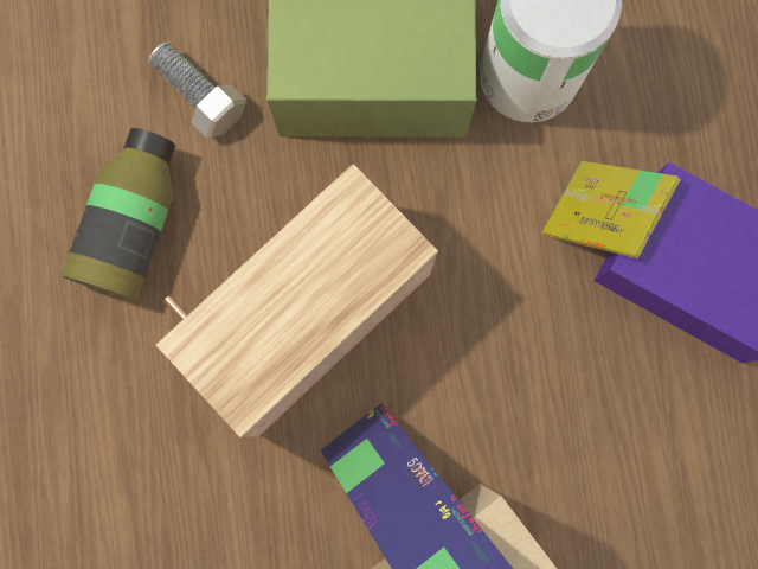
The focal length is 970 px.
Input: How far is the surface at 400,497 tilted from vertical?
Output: 34°
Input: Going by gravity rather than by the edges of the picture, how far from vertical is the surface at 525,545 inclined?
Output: 90°
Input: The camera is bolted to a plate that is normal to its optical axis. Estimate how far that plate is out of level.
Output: 8°
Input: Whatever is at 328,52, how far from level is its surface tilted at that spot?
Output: 0°
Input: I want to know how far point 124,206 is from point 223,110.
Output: 8.7 cm
